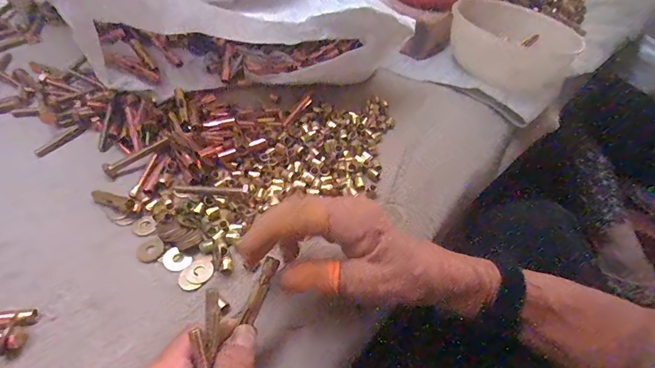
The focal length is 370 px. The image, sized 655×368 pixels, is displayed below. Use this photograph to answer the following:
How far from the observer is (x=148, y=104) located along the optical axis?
37.5 cm

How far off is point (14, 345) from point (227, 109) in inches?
10.28

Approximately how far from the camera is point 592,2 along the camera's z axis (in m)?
0.681

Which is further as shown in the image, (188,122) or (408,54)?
(408,54)

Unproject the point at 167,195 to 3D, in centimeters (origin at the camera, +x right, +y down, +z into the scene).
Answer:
(-14.1, 1.1, 33.4)

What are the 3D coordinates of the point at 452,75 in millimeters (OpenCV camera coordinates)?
(155, -134, 451)

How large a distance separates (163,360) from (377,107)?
0.323 m

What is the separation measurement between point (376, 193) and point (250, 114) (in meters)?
0.164

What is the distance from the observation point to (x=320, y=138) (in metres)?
0.373

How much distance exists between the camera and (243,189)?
32.6 centimetres

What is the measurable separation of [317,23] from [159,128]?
7.17 inches

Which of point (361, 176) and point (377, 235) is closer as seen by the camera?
point (377, 235)

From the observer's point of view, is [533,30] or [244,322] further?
[533,30]

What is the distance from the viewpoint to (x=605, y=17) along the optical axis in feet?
2.338

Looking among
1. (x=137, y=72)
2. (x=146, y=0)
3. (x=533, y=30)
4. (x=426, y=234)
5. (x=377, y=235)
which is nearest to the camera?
(x=377, y=235)

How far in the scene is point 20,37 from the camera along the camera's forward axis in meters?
0.479

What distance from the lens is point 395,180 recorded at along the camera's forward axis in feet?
1.175

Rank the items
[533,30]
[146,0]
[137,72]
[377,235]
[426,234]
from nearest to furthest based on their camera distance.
[377,235] → [426,234] → [146,0] → [137,72] → [533,30]

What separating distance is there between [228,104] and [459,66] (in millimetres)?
280

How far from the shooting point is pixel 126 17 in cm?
36.4

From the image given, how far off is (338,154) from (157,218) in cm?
17.2

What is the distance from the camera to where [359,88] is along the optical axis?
0.432 meters

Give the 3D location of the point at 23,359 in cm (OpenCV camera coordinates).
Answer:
(-19.9, 11.6, 24.9)
